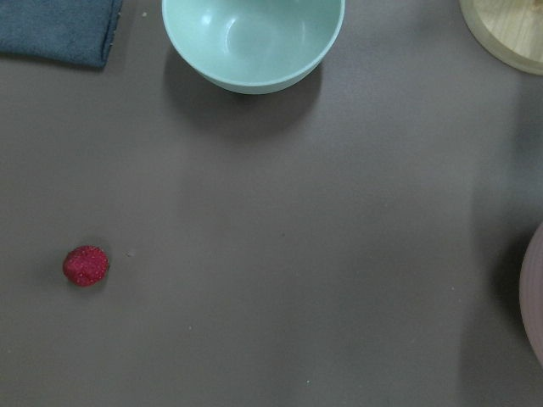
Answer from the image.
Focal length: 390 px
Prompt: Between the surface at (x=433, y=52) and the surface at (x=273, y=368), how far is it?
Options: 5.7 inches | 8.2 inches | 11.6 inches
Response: 11.6 inches

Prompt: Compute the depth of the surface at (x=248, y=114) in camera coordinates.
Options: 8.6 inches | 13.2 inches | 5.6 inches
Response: 13.2 inches

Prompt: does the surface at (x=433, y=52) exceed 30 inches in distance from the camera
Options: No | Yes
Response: No

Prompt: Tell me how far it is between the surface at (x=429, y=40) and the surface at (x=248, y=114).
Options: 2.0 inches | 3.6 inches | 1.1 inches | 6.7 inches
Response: 6.7 inches

